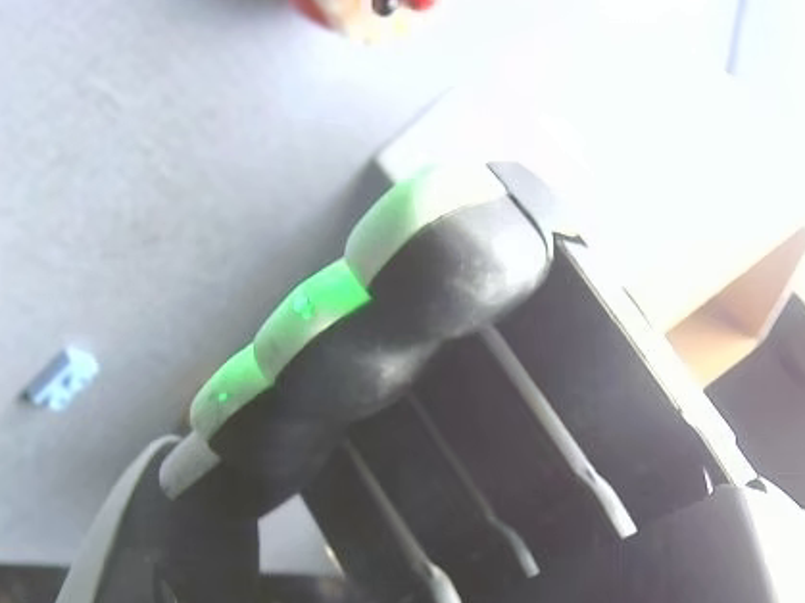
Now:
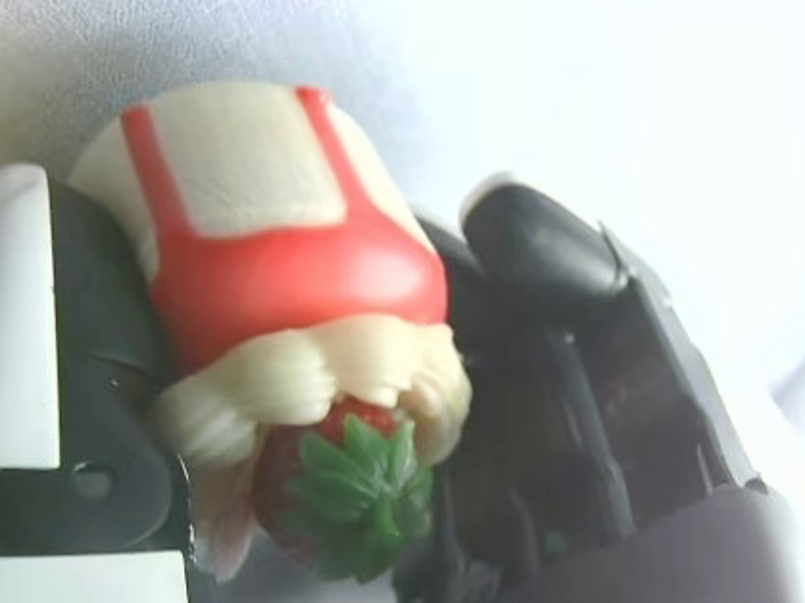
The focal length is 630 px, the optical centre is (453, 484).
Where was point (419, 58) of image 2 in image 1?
out of view
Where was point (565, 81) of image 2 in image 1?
out of view
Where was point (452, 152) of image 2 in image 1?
out of view
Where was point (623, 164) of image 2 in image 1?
out of view
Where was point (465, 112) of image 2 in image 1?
out of view
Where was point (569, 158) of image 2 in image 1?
out of view
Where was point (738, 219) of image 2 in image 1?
out of view
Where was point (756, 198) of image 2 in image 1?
out of view
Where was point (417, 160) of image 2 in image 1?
out of view
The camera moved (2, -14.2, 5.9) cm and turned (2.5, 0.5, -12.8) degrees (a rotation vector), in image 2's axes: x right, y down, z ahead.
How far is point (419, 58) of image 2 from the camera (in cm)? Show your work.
In image 1: out of view, so can't triangulate
Estimated depth ~ 11.9 cm
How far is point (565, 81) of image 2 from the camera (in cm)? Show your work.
In image 1: out of view, so can't triangulate
Estimated depth ~ 13.8 cm
